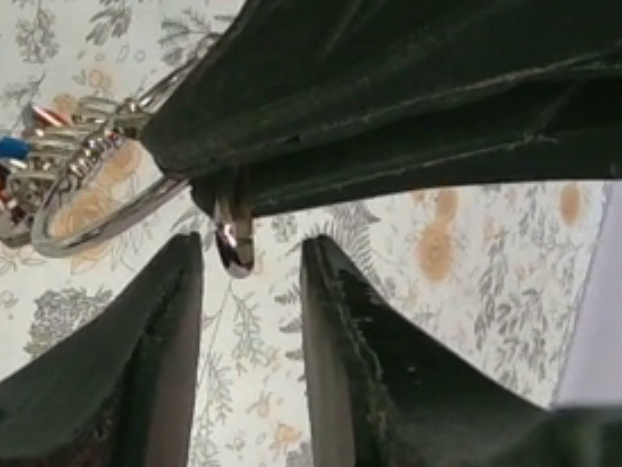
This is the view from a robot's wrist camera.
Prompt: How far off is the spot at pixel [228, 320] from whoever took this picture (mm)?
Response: Its depth is about 534 millimetres.

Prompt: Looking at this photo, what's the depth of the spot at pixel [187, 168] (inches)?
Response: Roughly 6.1 inches from the viewpoint.

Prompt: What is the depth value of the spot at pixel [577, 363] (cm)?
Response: I'd estimate 87.2 centimetres.

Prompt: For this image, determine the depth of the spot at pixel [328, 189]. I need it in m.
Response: Somewhere near 0.154 metres.

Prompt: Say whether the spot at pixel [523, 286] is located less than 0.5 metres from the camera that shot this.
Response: No.

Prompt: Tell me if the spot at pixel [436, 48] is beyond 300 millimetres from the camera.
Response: No.

